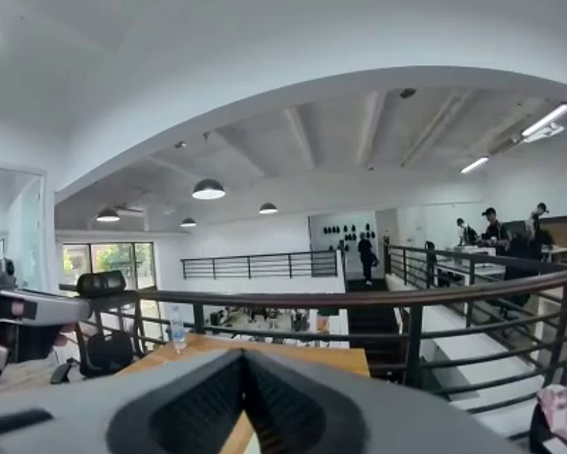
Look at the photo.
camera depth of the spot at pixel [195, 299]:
1.26 meters
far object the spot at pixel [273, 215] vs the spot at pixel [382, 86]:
the spot at pixel [273, 215]
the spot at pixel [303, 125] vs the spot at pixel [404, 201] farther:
the spot at pixel [404, 201]
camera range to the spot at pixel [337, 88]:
1.19 meters
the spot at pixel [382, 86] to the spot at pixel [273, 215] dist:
6.31 meters
